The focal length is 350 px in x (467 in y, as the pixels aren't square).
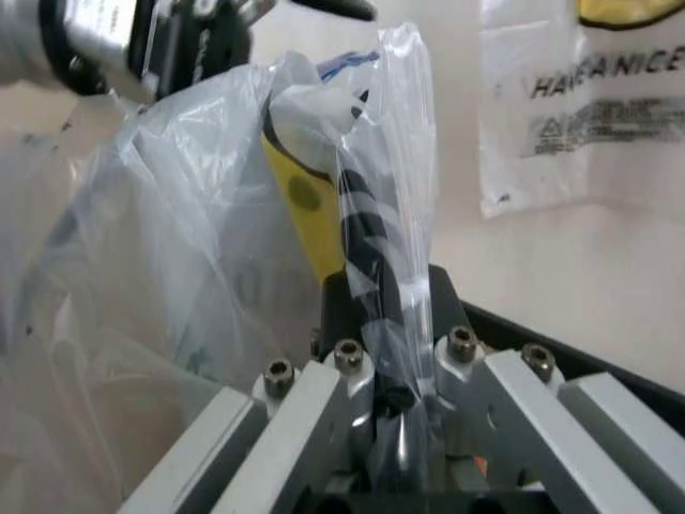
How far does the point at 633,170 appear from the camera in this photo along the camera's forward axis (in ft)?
1.17

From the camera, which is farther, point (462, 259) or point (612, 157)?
point (462, 259)

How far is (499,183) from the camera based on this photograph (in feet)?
1.38

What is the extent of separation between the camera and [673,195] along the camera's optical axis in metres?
0.34

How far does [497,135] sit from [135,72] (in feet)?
1.18

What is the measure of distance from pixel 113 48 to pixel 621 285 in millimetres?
525

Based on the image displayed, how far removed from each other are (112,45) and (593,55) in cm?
41.7

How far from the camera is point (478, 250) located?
1.784 feet

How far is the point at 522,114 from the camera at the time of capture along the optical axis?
0.38 m

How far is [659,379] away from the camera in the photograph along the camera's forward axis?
409mm

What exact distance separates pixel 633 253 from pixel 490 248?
0.17 m

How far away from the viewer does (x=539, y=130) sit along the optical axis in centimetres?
37.8

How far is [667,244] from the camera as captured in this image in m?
0.36

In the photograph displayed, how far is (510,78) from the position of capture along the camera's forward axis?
0.36 m

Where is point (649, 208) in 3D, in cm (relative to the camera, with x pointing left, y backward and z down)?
(-32.4, -35.8, -3.9)

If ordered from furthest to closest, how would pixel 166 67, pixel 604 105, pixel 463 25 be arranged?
pixel 463 25
pixel 604 105
pixel 166 67

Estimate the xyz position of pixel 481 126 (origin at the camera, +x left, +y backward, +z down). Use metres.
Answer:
(-0.163, -0.397, -0.113)

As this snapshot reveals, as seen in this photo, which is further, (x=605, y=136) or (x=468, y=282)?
(x=468, y=282)

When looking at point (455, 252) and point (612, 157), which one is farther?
point (455, 252)

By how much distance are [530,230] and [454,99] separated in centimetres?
17.1

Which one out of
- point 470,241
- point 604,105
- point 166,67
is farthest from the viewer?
point 470,241

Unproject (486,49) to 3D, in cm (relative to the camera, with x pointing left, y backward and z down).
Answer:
(-15.5, -36.3, -16.4)

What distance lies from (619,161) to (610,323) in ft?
0.52
